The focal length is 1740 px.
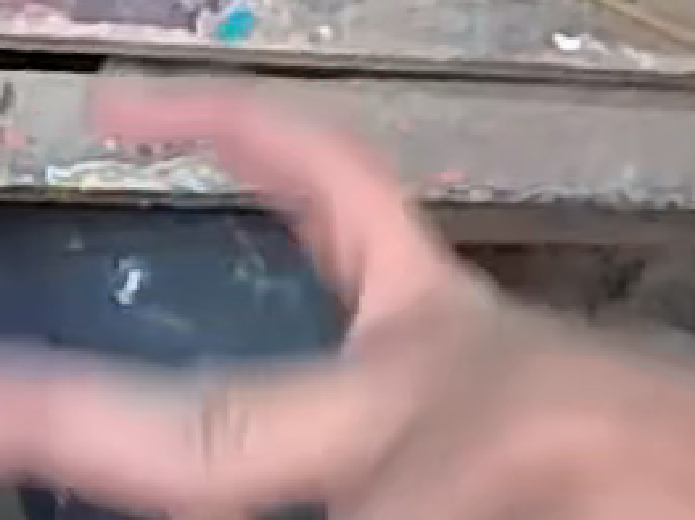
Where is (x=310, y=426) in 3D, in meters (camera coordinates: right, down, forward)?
(-0.005, 0.023, 0.247)

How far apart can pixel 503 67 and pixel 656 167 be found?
4.9 centimetres

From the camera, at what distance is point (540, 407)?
0.239 meters

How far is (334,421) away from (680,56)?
214 mm

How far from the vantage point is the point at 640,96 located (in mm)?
447

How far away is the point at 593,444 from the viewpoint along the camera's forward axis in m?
0.238

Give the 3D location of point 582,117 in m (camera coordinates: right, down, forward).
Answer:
(0.058, -0.036, 0.448)

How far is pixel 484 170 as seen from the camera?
0.443m

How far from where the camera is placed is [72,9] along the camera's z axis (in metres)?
0.425

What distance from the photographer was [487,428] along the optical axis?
9.46 inches

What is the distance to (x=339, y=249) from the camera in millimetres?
267

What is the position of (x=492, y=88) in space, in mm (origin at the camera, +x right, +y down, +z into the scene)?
(36, -43, 445)

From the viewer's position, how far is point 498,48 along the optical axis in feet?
1.416

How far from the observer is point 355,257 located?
0.267 metres
